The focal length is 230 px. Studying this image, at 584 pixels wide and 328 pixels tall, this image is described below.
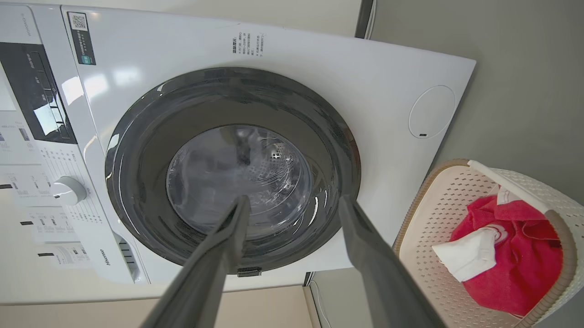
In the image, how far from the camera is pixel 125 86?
1.105 ft

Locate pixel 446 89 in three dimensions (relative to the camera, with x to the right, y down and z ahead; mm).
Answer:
(284, -138, 401)

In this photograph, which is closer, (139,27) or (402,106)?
(139,27)

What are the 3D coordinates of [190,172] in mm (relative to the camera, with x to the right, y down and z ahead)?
(-202, 16, 453)

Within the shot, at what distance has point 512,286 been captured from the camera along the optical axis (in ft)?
1.025

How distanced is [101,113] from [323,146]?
0.376 meters

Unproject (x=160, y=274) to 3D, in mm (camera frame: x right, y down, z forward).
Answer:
(-344, 289, 584)

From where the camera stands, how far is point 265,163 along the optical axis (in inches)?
19.17

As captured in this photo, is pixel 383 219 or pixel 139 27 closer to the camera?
pixel 139 27

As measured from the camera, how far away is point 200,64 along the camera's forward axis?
328mm

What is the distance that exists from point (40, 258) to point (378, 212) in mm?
1188

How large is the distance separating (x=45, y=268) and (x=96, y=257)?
57.4cm

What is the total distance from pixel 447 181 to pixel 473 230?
0.353ft

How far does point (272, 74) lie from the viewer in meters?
0.322

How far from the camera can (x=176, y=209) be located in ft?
1.521

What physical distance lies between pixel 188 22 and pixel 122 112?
18.2 cm

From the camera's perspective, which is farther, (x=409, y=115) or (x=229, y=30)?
(x=409, y=115)

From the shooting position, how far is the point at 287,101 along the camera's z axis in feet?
1.157

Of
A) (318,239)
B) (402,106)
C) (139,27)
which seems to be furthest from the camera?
(318,239)

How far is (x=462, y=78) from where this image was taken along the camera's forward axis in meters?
0.394

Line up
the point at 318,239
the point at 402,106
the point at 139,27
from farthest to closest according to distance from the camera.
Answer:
the point at 318,239 → the point at 402,106 → the point at 139,27

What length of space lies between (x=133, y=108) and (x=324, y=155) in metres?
0.320

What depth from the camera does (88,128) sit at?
367 millimetres
